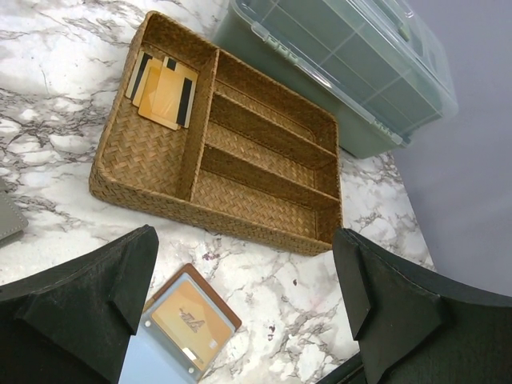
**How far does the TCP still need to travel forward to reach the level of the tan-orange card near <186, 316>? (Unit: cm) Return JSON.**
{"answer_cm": 4.1}

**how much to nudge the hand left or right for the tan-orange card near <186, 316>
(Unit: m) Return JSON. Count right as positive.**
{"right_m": -0.076}

